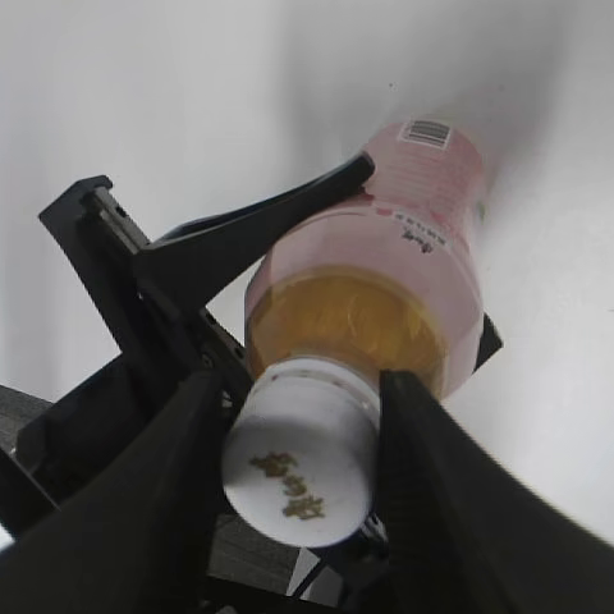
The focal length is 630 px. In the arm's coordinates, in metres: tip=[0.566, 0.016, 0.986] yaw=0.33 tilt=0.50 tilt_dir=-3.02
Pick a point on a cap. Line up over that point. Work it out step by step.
Cap: pixel (297, 462)
Going straight down, the gripper lands at: (303, 415)
Error right in the image ≈ 0.005 m
Error up in the image ≈ -0.001 m
Image right, in the arm's axes = (cos(yaw), sin(yaw)) = (cos(0.33), sin(0.33)) = (0.946, 0.324)
Image up, in the arm's axes = (-sin(yaw), cos(yaw)) = (-0.324, 0.946)
Move = error right × image right + error up × image up = 0.005 × (0.946, 0.324) + (-0.001) × (-0.324, 0.946) = (0.005, 0.001) m
New position = tip + move = (0.566, 0.016) + (0.005, 0.001) = (0.571, 0.017) m
Distance to move = √(0.005² + 0.001²) = 0.005 m
Already lined up (within 0.02 m)? 0.005 < 0.02, so yes
